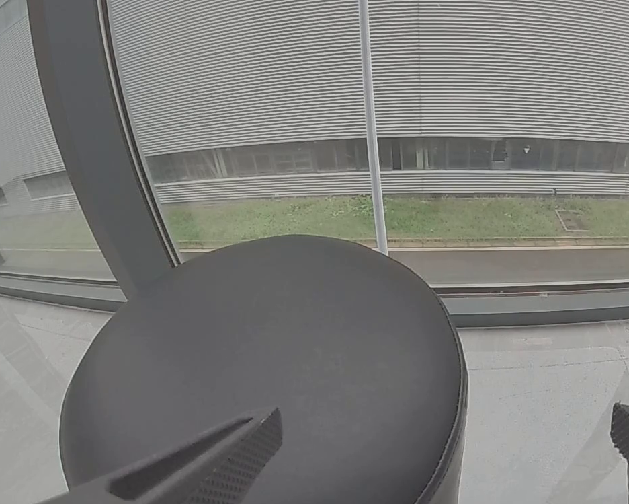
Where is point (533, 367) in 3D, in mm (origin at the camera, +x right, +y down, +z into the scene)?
(451, 261, 623)

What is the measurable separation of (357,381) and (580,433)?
1.865 feet

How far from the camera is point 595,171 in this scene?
0.542 m

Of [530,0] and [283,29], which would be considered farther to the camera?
[283,29]

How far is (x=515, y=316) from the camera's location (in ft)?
2.320

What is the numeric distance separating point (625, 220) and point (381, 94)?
0.623 metres

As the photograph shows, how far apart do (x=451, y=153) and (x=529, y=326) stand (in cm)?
45.9

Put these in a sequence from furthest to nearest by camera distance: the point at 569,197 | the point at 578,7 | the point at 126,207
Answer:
the point at 126,207
the point at 569,197
the point at 578,7

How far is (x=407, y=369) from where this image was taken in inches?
8.68

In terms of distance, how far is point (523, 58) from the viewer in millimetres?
485

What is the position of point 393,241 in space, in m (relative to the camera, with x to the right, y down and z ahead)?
(0.186, -0.026, 0.823)

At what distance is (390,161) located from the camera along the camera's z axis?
0.686 meters

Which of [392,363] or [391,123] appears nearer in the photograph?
[392,363]

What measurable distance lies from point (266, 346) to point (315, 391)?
61mm

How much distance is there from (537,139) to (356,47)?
1.297 feet

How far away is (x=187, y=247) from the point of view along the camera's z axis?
976 mm

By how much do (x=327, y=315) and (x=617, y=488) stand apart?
59.6 cm

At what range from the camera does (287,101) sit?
2.213 feet

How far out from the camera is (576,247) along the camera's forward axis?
648 mm

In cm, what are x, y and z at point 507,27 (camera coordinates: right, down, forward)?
(30.5, -39.8, 46.7)

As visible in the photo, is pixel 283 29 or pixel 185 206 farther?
pixel 185 206

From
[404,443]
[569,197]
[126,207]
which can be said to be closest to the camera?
[404,443]

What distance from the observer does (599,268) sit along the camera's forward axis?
656 millimetres
